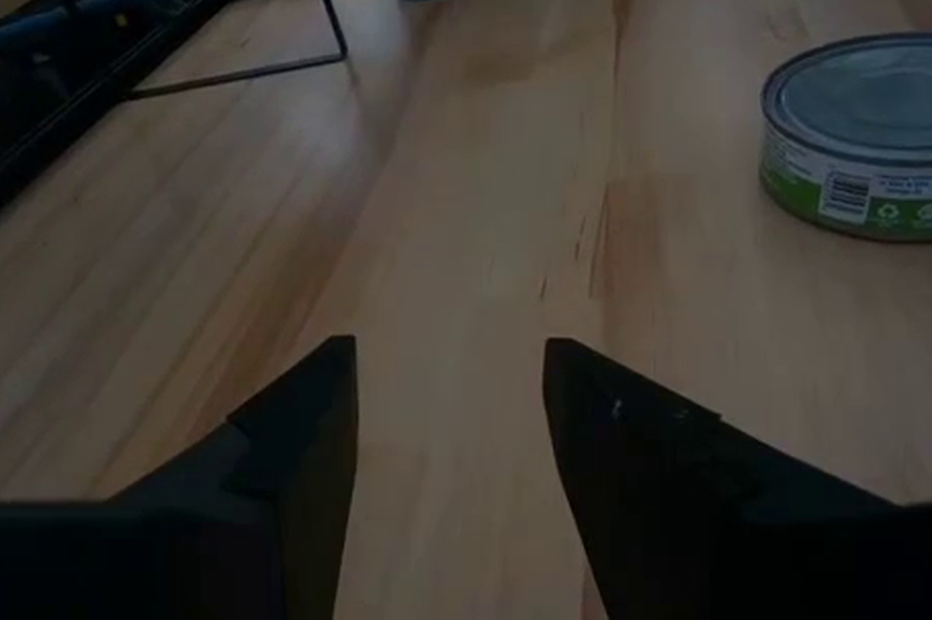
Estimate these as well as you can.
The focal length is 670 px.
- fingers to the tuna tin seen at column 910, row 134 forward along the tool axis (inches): 4
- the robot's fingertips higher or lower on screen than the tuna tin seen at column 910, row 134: lower
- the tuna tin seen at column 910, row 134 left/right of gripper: right
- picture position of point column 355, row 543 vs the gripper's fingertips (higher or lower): lower
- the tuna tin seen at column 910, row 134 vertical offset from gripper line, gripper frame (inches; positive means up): 1
